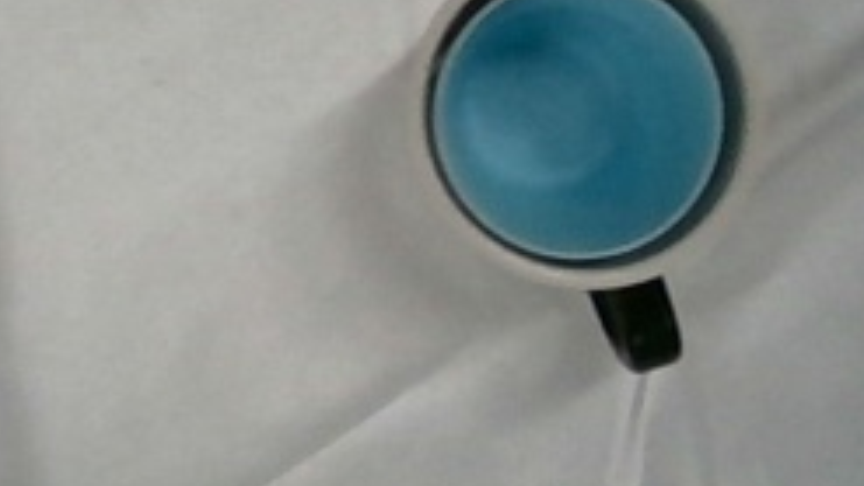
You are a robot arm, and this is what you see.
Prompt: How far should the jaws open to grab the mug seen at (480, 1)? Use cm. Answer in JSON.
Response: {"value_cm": 9}

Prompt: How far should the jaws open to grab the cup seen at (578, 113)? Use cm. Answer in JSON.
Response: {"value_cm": 9}

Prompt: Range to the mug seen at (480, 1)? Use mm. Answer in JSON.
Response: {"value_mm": 369}

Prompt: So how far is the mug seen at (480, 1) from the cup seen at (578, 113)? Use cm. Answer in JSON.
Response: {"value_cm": 4}

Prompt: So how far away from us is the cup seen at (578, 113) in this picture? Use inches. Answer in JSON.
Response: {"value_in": 15}

